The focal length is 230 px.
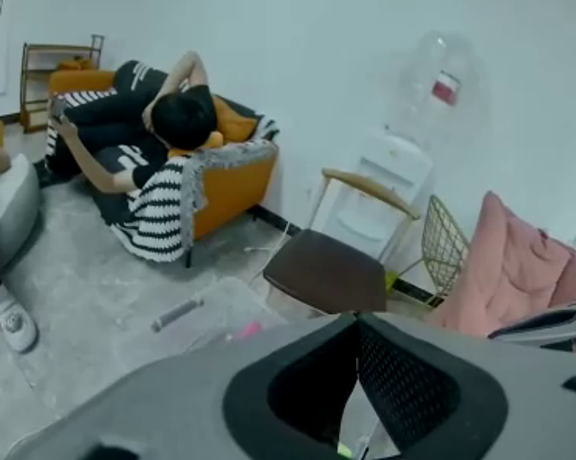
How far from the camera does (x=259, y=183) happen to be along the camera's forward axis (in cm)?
133.3

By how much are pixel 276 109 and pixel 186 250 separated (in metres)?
0.861

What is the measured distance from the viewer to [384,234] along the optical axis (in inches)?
37.30

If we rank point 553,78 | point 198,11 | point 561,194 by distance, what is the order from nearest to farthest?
point 553,78 < point 561,194 < point 198,11

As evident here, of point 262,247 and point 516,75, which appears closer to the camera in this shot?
point 516,75

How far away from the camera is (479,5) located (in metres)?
0.533

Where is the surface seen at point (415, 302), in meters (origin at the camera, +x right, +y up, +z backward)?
(0.792, -0.494, -1.341)

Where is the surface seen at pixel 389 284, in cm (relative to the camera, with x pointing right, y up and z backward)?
(58.0, -33.4, -128.4)

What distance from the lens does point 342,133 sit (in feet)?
3.657

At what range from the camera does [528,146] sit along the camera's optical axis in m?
0.701

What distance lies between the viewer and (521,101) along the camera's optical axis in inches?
25.07

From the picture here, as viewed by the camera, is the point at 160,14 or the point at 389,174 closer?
the point at 389,174

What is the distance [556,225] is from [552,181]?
275 millimetres

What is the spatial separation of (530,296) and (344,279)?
28.29 inches

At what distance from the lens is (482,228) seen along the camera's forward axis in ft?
1.844

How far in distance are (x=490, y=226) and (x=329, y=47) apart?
3.602 feet

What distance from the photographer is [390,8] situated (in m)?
0.733

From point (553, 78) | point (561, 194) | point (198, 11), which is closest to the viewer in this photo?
point (553, 78)

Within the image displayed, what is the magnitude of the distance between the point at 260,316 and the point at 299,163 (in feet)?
2.810

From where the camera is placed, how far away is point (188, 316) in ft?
2.359

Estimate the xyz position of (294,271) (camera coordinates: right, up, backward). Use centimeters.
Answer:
(2.0, -13.0, -73.5)

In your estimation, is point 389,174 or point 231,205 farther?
point 231,205

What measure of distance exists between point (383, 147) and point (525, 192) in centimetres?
84.6
